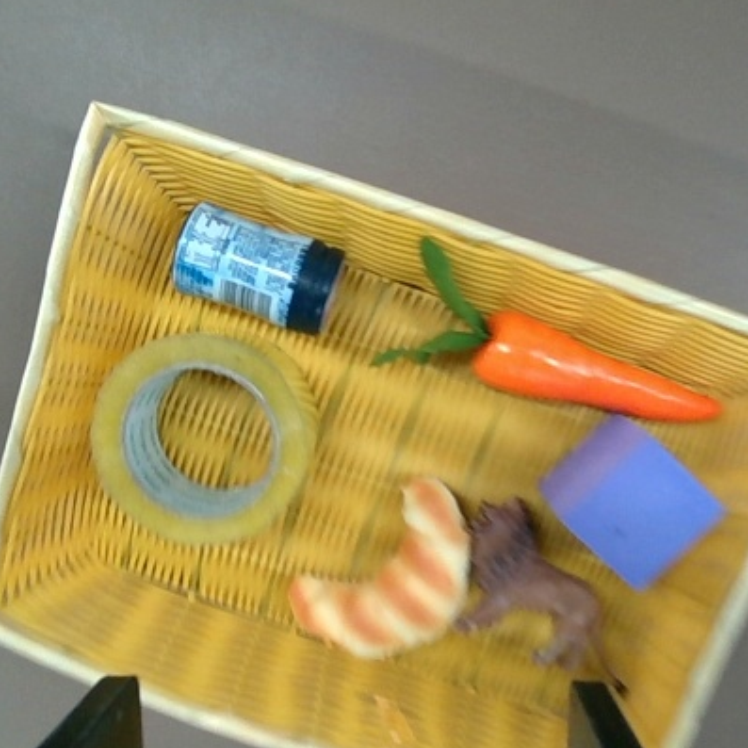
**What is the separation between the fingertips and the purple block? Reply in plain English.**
The distance separating the purple block from the fingertips is 23.8 cm.

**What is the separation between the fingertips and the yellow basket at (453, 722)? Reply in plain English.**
The distance separating the yellow basket from the fingertips is 29.0 cm.

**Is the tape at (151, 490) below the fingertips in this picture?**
No.

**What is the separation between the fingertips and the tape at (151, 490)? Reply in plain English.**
The distance separating the tape at (151, 490) from the fingertips is 25.8 cm.

